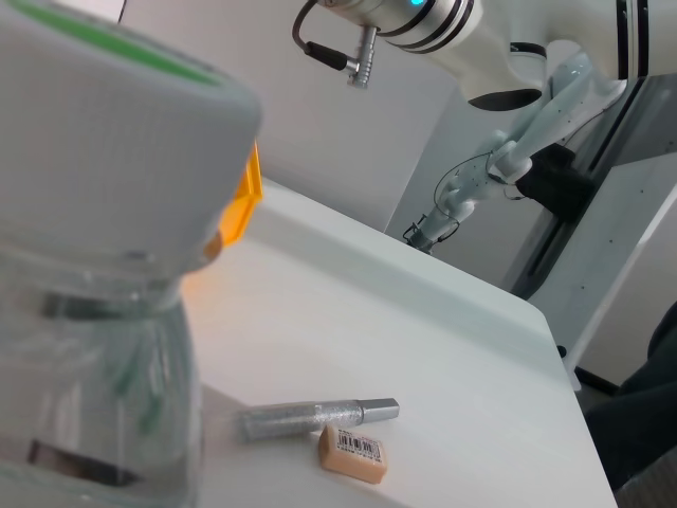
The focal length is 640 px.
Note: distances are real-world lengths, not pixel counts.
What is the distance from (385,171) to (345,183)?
0.05 metres

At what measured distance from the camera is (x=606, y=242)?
6.151ft

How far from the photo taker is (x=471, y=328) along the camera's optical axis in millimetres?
586

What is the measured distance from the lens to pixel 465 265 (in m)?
2.35

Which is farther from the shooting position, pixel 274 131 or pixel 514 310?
pixel 274 131

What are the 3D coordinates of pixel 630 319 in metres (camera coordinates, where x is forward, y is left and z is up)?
(2.692, -1.239, -0.258)

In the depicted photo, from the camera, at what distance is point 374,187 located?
0.81 metres

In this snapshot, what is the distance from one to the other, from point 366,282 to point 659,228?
236.0cm

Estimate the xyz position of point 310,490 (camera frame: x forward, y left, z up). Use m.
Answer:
(0.297, 0.010, -0.107)

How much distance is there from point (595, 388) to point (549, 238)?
3.931 feet

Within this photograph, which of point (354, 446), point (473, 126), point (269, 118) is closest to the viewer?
point (354, 446)

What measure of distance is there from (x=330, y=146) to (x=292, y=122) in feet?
0.18

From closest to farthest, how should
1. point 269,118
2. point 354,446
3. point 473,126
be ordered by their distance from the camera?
point 354,446 < point 269,118 < point 473,126

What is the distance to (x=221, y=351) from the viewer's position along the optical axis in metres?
0.37

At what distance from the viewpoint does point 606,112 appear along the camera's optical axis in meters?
1.88

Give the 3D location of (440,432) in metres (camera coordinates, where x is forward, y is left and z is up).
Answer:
(0.395, -0.067, -0.107)

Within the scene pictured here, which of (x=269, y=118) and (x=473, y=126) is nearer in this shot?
(x=269, y=118)

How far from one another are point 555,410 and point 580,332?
1569 millimetres

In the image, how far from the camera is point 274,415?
0.33m

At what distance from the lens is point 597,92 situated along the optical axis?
172.8 centimetres

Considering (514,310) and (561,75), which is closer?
(514,310)

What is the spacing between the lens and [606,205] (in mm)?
1857

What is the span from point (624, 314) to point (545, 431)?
2.48m
